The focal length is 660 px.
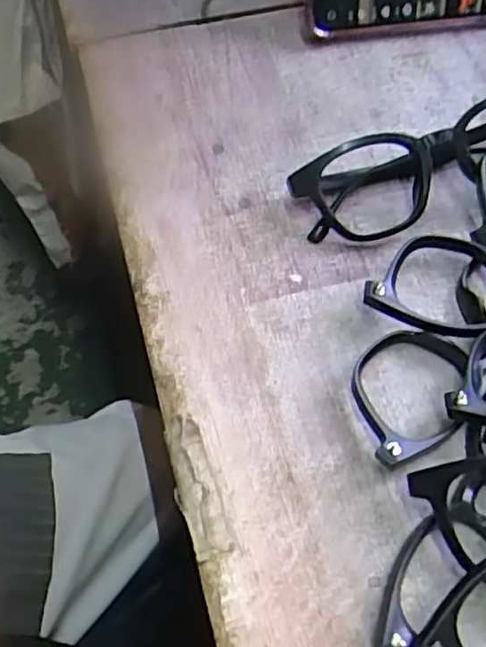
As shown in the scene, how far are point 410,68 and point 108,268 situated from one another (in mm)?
772

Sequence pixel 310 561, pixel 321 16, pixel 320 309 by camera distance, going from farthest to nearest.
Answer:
pixel 321 16, pixel 320 309, pixel 310 561

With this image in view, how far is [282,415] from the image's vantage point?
27.7cm

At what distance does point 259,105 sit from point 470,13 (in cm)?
14.2

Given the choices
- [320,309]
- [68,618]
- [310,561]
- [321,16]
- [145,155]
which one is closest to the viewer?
[310,561]

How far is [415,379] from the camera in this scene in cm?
28.7

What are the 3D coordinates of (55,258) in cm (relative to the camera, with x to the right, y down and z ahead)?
(-26.9, -9.3, 93.3)

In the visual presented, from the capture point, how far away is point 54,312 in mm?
1118

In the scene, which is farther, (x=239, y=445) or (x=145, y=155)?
(x=145, y=155)

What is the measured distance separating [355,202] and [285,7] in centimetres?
15.3

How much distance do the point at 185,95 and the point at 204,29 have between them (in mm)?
57

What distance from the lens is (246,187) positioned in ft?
1.086

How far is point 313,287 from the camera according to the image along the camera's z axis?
1.004 feet

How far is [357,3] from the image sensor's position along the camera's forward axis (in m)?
0.370

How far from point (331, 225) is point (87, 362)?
82.3cm

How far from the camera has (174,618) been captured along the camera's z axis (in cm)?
60.3

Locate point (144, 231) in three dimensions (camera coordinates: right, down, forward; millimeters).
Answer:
(-47, -44, 312)

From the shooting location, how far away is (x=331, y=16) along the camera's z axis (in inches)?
14.58

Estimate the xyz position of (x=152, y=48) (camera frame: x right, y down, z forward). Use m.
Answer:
(-0.052, -0.158, 0.375)

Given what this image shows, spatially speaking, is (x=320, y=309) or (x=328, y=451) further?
(x=320, y=309)

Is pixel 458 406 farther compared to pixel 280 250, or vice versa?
pixel 280 250

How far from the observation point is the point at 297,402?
0.280 metres

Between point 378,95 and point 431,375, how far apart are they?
16.8 cm
